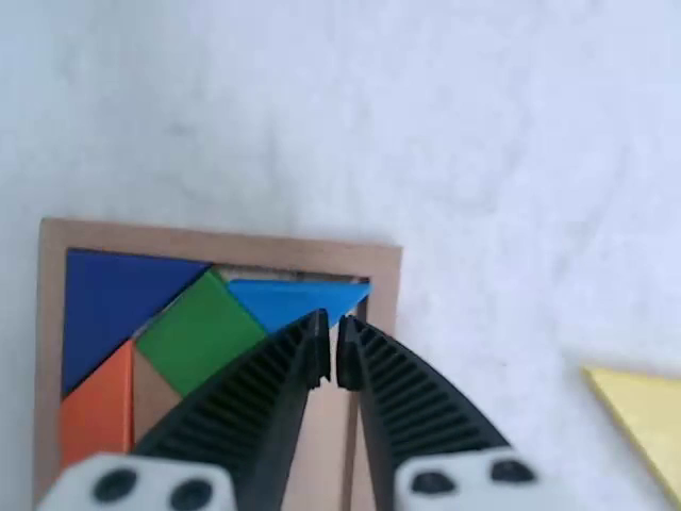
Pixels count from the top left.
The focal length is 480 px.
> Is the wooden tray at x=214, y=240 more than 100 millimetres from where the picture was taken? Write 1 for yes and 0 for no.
1
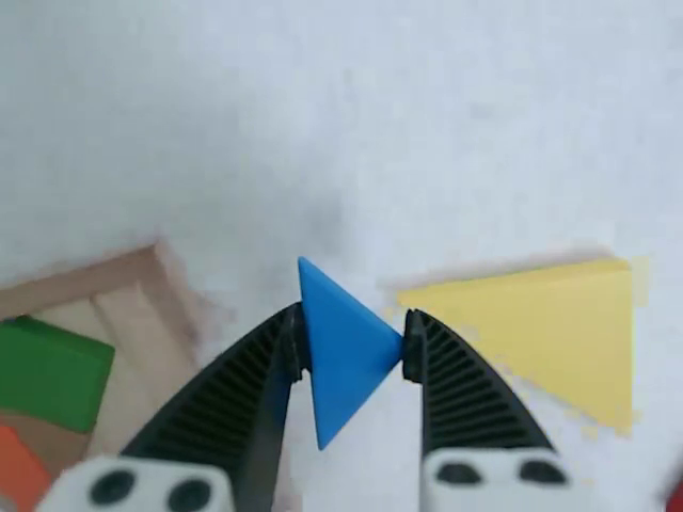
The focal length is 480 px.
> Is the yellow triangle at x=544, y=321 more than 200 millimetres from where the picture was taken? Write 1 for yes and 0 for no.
0
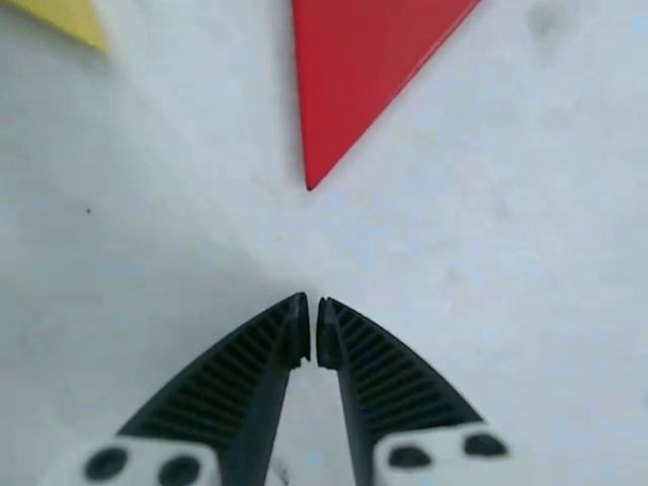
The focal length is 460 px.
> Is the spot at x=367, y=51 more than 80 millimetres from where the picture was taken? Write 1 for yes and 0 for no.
1
